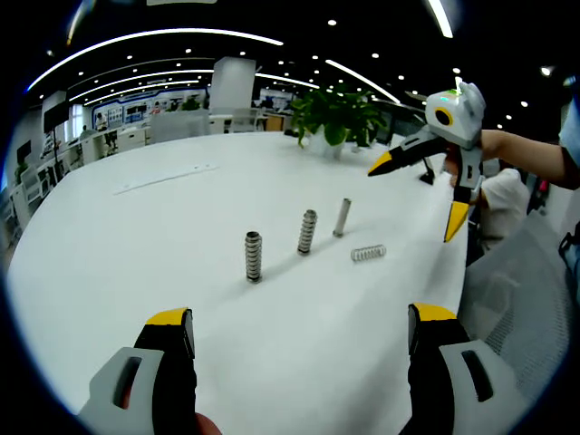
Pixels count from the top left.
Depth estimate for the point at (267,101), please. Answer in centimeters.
~526.1 centimeters.
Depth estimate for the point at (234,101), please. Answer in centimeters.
~432.0 centimeters.
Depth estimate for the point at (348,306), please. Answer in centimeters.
~18.0 centimeters.
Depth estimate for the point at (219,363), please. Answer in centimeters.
~11.2 centimeters.
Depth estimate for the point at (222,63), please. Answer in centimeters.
~360.5 centimeters.
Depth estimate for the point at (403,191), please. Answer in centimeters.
~52.9 centimeters.
